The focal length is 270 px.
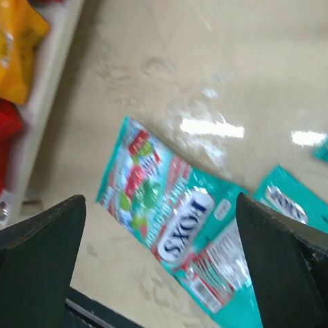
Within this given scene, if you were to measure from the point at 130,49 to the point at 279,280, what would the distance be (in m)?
0.357

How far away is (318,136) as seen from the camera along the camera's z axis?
257 millimetres

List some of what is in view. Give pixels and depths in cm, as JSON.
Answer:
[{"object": "shelf", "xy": [47, 96], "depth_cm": 37.4}]

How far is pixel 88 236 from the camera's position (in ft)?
1.327

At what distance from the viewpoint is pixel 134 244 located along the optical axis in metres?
0.362

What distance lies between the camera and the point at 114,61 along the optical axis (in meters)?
0.389

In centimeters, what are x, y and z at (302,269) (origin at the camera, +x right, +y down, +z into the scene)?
(4.1, 3.1, 7.8)

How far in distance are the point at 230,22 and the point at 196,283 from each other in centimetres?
29.2

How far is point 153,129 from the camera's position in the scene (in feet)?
1.152

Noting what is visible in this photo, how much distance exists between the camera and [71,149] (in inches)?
16.86

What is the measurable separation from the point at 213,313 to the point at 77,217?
8.63 inches

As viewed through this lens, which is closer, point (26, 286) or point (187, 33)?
point (26, 286)

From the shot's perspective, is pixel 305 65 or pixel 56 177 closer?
pixel 305 65

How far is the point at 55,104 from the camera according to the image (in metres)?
0.450

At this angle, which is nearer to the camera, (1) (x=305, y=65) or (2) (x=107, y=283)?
(1) (x=305, y=65)

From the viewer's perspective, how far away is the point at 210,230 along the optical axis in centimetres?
29.3

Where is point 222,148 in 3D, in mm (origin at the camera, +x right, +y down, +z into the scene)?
(66, -17, 304)

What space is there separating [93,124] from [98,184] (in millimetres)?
90
